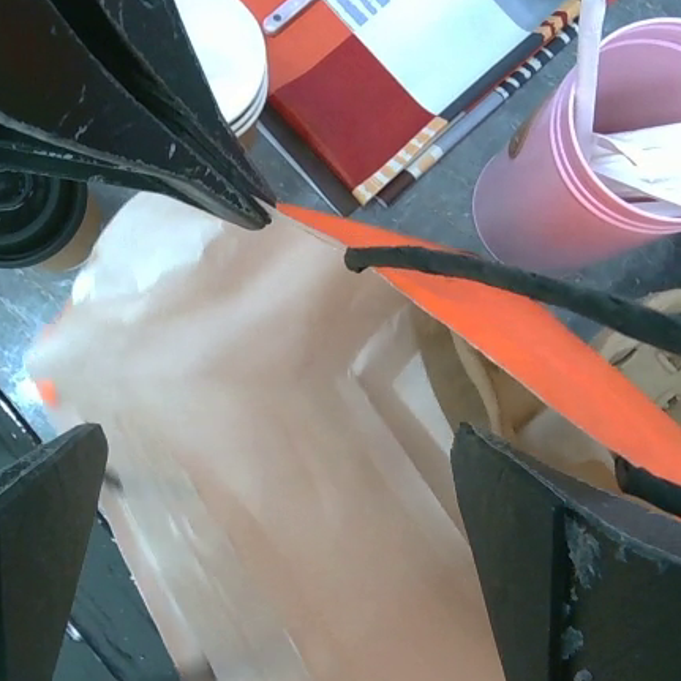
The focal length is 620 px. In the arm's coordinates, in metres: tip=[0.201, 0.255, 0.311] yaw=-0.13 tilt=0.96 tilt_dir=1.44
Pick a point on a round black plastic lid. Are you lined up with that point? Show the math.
Round black plastic lid: pixel (10, 218)
Going straight down, the gripper lands at: (278, 418)
Gap right in the picture: about -0.152 m
Gap up in the picture: about 0.114 m
Picture right, in the arm's axes = (cos(yaw), sin(yaw)) = (cos(-0.13), sin(-0.13)) = (0.992, -0.130)
Picture up, in the arm's axes = (-sin(yaw), cos(yaw)) = (0.130, 0.992)
Move = gap right * picture right + gap up * picture up = -0.152 * (0.992, -0.130) + 0.114 * (0.130, 0.992) = (-0.136, 0.133) m
Goal = tip + move = (0.201, 0.255) + (-0.136, 0.133) = (0.065, 0.388) m
Length of the move = sqrt((-0.136)^2 + 0.133^2) = 0.190 m
Lined up (within 0.02 m)? 0.190 >= 0.02, so no
